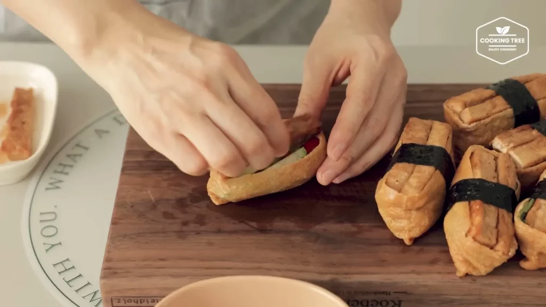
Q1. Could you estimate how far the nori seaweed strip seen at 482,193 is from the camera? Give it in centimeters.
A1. Roughly 52.0 cm.

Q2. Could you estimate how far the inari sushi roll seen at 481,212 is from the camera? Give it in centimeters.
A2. Roughly 50.9 cm.

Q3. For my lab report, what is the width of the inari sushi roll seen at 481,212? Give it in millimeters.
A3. Roughly 43 mm.

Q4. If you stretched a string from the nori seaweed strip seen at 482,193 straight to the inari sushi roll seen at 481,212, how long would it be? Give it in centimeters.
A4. Roughly 1.6 cm.

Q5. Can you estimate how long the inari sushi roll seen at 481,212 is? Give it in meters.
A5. Roughly 0.085 m.

